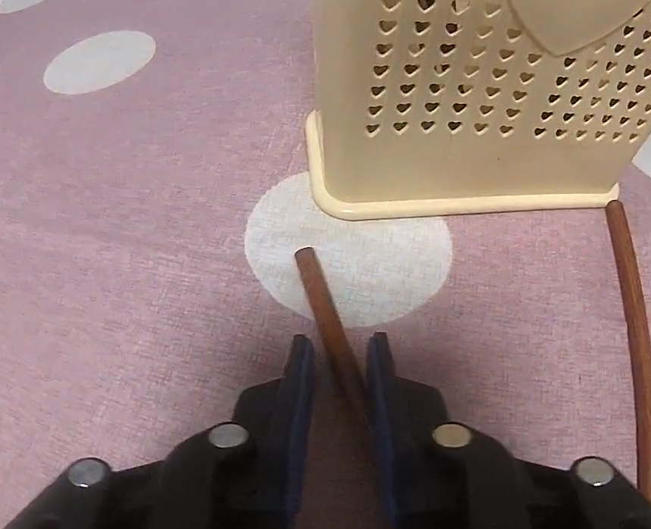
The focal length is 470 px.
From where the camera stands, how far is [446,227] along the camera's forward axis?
16.3cm

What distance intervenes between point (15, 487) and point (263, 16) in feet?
0.889

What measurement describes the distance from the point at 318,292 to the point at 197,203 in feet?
0.191

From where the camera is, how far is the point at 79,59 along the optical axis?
0.228 metres

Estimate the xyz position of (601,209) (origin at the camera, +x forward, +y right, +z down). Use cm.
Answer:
(17.1, 11.7, -2.2)

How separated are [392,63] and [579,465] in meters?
0.103

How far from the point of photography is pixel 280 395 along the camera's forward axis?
0.307 ft

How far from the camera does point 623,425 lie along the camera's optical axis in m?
0.119

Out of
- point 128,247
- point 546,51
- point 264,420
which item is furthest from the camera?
point 128,247

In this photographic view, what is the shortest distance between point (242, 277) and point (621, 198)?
6.45 inches

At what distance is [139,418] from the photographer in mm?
120

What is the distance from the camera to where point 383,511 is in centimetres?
10.8

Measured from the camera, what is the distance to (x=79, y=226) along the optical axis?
0.158 metres

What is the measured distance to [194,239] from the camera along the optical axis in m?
0.156

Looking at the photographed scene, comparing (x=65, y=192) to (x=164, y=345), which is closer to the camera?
(x=164, y=345)

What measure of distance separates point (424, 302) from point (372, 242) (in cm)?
2.8

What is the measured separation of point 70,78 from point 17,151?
60 mm

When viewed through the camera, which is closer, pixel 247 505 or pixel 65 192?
pixel 247 505

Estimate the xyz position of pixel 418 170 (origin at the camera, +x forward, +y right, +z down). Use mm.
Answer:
(151, 31, -31)

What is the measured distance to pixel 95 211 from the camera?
0.163 m

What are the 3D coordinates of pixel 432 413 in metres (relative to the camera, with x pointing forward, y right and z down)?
(0.089, 0.021, 0.030)

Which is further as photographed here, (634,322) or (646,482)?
(634,322)

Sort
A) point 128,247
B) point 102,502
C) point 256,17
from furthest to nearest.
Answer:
1. point 256,17
2. point 128,247
3. point 102,502
